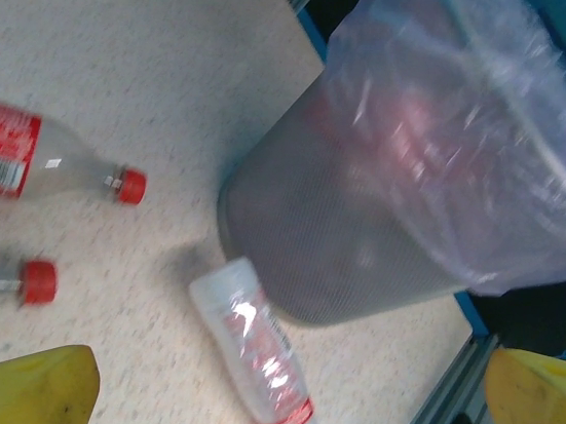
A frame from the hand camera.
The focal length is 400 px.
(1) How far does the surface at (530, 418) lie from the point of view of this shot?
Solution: That's 76 mm.
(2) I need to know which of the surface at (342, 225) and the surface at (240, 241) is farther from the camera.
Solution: It's the surface at (240, 241).
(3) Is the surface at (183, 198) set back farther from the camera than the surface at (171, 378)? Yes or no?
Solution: yes
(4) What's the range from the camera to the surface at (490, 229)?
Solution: I'd say 215 mm.
